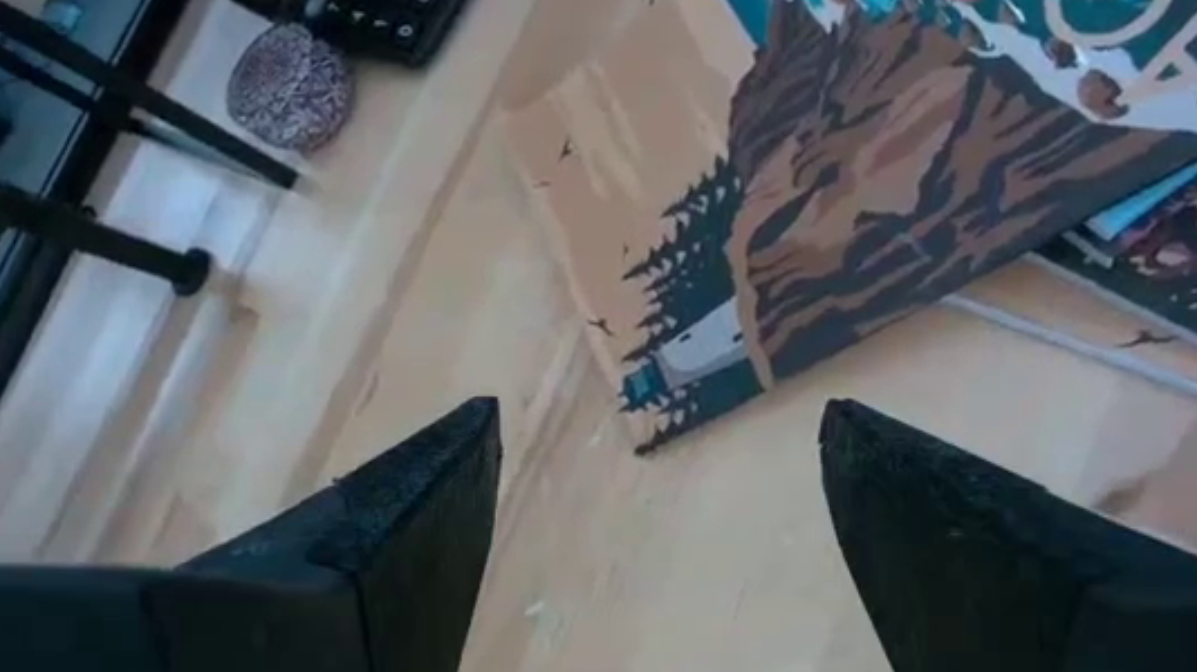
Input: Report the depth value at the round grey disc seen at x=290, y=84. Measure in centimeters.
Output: Its depth is about 36.5 cm.
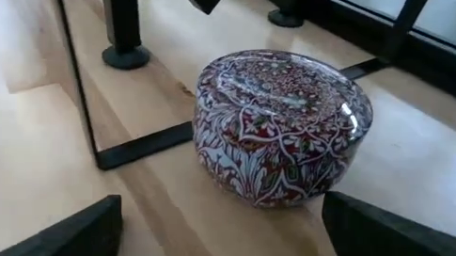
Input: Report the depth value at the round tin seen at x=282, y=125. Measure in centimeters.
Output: Its depth is about 9.0 cm.
